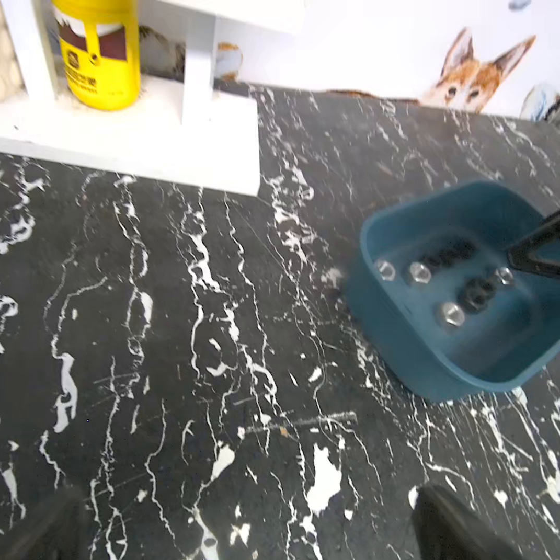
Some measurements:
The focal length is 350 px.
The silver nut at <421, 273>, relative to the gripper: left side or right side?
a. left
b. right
b
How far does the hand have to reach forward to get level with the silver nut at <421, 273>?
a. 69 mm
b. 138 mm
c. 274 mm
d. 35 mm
c
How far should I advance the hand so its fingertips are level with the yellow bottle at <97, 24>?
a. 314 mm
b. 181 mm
a
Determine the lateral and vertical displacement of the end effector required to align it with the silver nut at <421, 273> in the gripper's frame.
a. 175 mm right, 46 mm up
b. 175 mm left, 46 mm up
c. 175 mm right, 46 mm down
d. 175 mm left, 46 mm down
c
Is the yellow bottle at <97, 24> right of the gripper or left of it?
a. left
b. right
a
